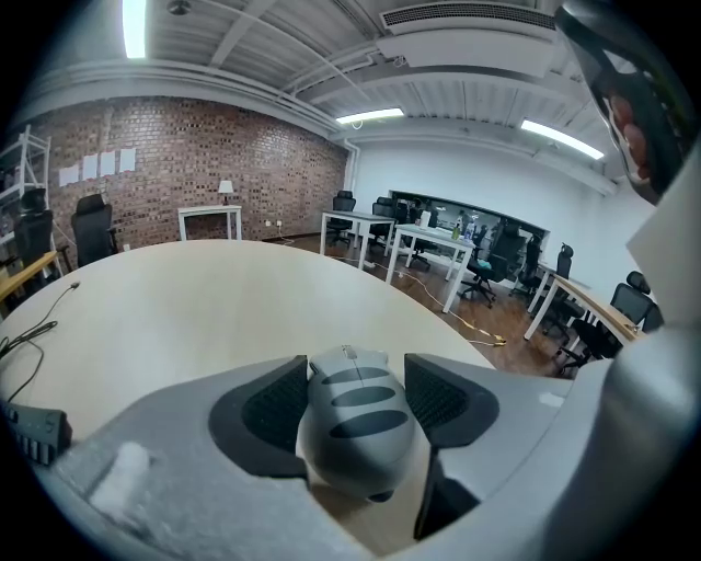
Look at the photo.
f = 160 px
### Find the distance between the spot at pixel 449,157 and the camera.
2.69 m, roughly.

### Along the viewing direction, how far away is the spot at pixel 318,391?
Depth: 0.07 m.

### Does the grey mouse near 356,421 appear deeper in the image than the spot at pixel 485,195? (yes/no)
No

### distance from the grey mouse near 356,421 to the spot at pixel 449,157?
Just about 4.16 m.

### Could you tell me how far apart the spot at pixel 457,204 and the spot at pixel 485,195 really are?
Just about 0.62 m.

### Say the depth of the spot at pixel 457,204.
Estimated at 2.94 m.

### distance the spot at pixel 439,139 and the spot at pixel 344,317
I get 3.55 m.

